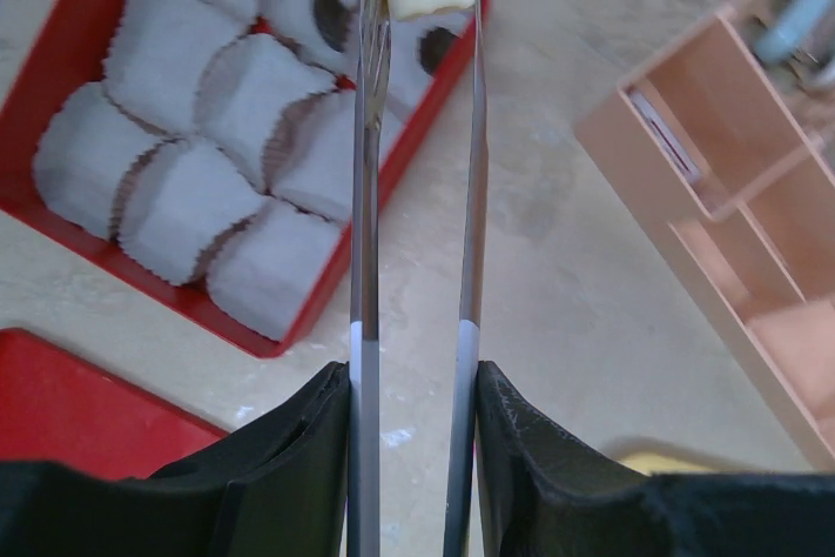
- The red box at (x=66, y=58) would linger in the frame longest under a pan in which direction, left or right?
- left
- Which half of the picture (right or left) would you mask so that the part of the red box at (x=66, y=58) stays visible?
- right
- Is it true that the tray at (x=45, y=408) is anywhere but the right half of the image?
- yes
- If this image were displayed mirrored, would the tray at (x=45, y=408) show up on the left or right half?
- right
